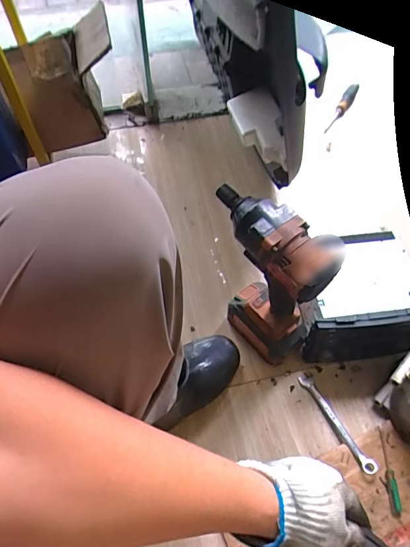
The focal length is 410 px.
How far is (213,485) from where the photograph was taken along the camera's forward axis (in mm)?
285

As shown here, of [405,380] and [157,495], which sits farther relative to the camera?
[405,380]

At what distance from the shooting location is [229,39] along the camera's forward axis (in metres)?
0.823

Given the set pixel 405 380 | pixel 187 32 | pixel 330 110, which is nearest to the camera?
pixel 405 380

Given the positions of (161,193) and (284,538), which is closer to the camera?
(284,538)

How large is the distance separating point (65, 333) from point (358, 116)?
48.80 inches

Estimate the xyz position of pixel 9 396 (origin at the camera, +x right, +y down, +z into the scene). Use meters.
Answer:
(-0.106, 0.066, 0.221)

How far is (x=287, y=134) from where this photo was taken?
64.1 cm

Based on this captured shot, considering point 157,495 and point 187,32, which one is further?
point 187,32

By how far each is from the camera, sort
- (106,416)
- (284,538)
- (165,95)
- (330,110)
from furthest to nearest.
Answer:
(165,95), (330,110), (284,538), (106,416)

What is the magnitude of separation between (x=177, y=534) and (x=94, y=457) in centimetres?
9.5

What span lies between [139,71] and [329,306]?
34.94 inches

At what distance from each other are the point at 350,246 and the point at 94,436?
58.7 cm

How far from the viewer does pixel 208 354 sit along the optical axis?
26.81 inches

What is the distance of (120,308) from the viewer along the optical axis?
0.832 ft

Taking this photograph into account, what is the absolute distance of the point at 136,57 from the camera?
1.328m

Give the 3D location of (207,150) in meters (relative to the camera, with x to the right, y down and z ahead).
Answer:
(0.006, -0.301, 1.004)

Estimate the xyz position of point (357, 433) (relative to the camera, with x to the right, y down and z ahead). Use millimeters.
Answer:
(243, 254, 650)

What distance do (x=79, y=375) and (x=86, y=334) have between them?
34 mm

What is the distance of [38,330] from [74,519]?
0.106m

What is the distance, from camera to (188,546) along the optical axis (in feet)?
1.887

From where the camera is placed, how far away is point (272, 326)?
2.102 ft

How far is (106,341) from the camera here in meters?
0.261
